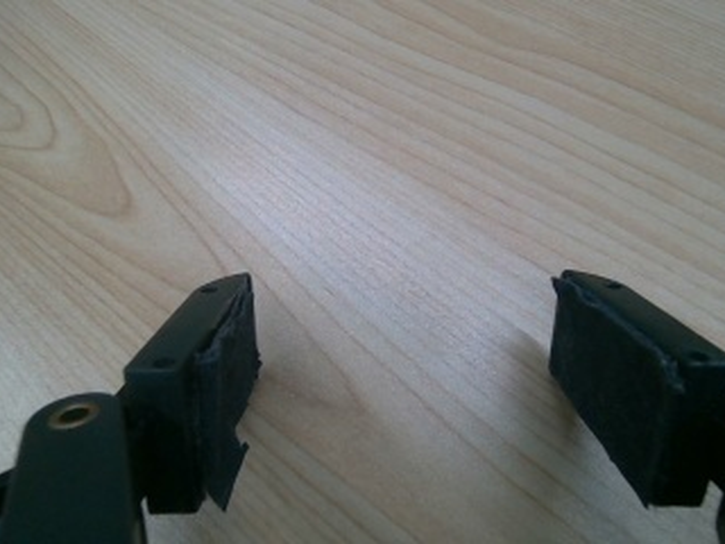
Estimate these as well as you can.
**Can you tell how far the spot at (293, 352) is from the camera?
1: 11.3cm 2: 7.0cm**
1

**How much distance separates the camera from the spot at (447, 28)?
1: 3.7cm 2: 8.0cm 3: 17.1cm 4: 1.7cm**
3

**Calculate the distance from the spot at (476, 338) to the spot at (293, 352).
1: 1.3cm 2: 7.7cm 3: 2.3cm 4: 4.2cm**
4

